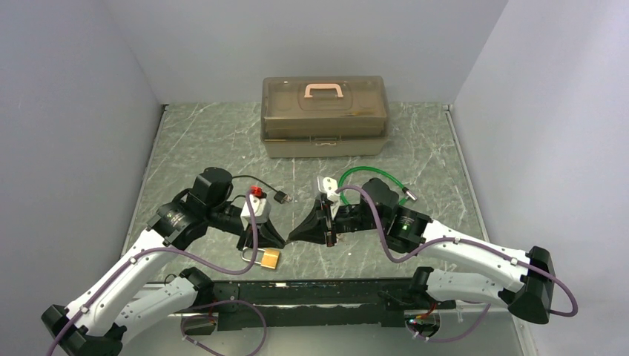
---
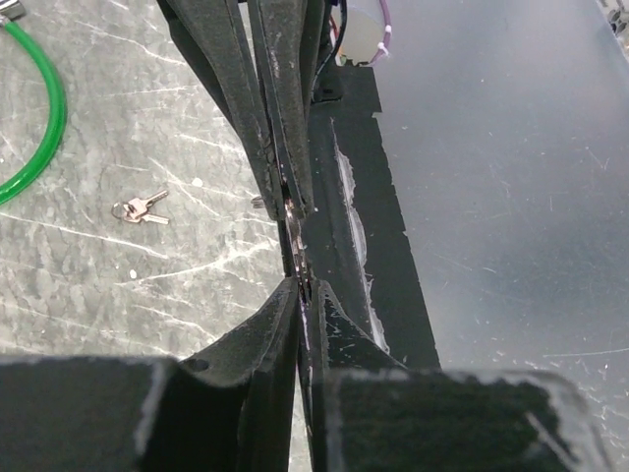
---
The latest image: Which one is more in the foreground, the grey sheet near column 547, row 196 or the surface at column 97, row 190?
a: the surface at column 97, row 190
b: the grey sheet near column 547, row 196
a
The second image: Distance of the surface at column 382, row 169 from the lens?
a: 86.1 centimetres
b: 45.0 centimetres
b
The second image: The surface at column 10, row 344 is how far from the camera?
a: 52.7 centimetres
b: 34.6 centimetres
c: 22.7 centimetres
b
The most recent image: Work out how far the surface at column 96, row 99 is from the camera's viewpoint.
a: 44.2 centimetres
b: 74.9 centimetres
a
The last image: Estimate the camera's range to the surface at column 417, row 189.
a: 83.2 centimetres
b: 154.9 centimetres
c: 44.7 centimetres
c
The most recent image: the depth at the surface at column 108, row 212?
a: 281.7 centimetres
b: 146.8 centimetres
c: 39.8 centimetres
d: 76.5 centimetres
c
